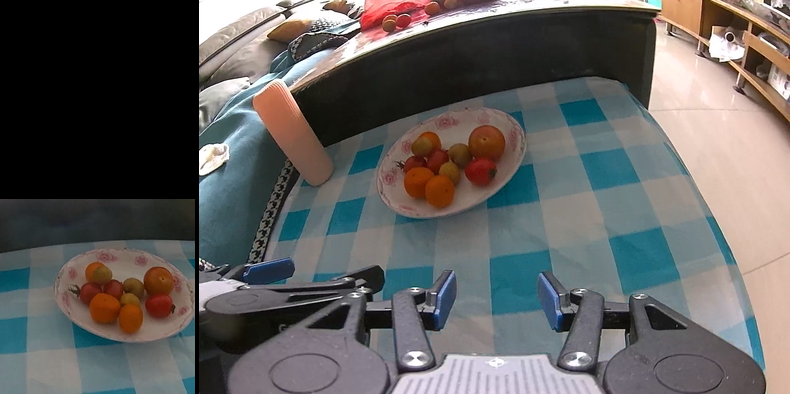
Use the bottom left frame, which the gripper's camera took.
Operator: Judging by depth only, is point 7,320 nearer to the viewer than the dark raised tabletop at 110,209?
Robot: yes
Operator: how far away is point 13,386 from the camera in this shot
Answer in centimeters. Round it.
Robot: 22 cm
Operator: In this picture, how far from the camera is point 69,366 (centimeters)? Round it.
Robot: 24 cm
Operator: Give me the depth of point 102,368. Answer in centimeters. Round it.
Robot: 24 cm
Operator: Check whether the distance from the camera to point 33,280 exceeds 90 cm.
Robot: no
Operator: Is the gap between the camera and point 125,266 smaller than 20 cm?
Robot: no
